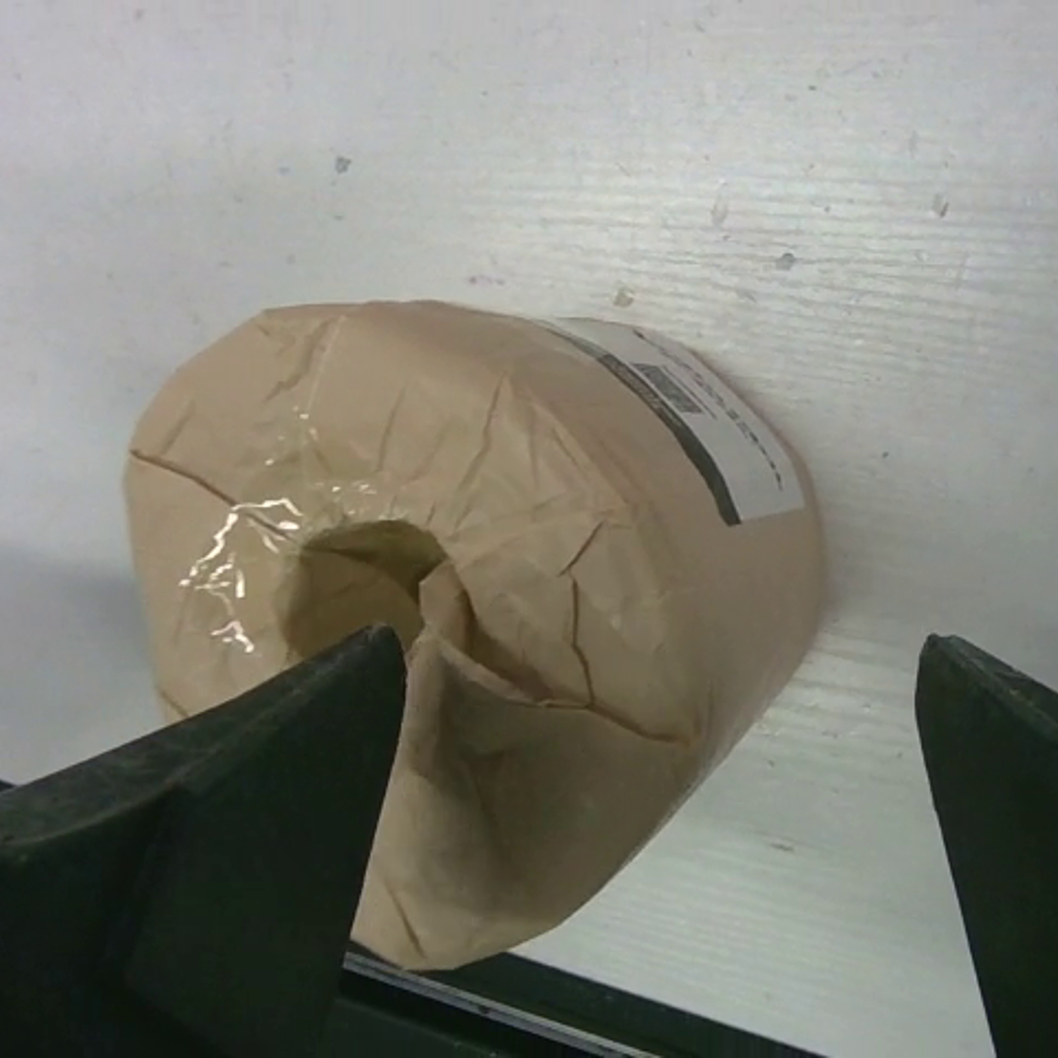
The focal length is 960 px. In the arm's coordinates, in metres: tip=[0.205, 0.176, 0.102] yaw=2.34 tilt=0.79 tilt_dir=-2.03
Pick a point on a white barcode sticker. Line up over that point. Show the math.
White barcode sticker: pixel (732, 446)
Going straight down, the gripper lands at: (656, 644)
Gap right in the image ~ 0.001 m
Gap up in the image ~ 0.028 m
Image right, in the arm's axes = (cos(yaw), sin(yaw)) = (cos(2.34), sin(2.34)) = (-0.696, 0.718)
Image up, in the arm's axes = (-sin(yaw), cos(yaw)) = (-0.718, -0.696)
Move = gap right * image right + gap up * image up = 0.001 * (-0.696, 0.718) + 0.028 * (-0.718, -0.696) = (-0.021, -0.019) m
Goal = tip + move = (0.205, 0.176) + (-0.021, -0.019) = (0.184, 0.157) m
Distance to move = sqrt((-0.021)**2 + (-0.019)**2) = 0.028 m
Lined up already (within 0.02 m)? 0.028 >= 0.02, so no
